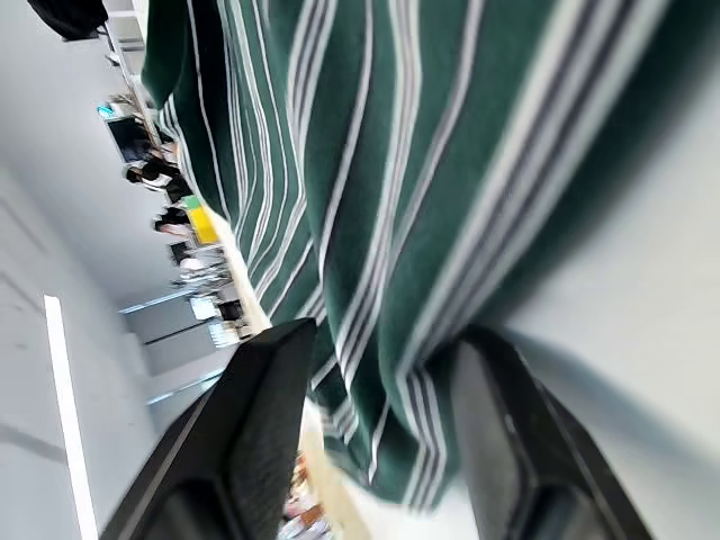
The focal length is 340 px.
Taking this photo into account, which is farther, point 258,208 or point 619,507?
point 258,208

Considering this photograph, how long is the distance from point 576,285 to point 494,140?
0.04m

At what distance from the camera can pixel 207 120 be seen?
8.84 inches

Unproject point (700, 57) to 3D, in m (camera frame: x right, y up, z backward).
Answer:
(0.049, 0.034, -0.048)

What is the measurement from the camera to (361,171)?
0.09 metres

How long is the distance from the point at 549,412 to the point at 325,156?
0.269 ft

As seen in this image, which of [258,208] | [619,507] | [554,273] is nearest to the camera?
[619,507]

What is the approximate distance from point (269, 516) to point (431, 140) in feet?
0.28

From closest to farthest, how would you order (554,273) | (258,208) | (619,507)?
(619,507), (554,273), (258,208)

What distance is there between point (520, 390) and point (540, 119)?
0.167ft

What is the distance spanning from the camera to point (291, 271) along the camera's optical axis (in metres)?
0.17

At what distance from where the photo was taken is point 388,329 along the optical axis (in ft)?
0.29

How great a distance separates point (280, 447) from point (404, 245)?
5.4 cm

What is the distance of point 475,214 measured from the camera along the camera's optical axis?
0.07 meters

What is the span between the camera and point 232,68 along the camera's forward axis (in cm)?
17.9

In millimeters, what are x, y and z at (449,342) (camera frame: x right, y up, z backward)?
(21, -13, -85)

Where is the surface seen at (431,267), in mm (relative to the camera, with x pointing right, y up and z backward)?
(15, 6, -80)

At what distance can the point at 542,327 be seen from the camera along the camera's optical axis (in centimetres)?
8.1

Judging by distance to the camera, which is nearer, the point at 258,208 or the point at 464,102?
the point at 464,102

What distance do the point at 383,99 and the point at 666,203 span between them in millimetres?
62

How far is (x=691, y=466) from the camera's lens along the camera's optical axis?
0.07m

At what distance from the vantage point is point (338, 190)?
0.10 meters

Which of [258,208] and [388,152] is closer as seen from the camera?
[388,152]
